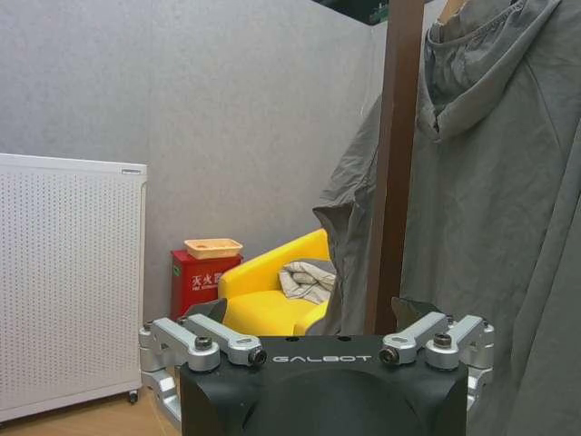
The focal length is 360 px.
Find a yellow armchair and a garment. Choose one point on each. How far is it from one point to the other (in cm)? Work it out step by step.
Yellow armchair: at (259, 311), depth: about 172.9 cm
Garment: at (307, 279), depth: about 192.3 cm
Difference in the image plane: about 27.0 cm
Depth difference = 192.3 - 172.9 = 19.4 cm
Distance = sqrt(difference in the image plane^2 + depth difference^2) = sqrt(27.0^2 + 19.4^2) = 33.2 cm
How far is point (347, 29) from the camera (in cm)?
244.1
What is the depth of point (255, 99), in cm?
214.4
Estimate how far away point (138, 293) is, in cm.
155.0
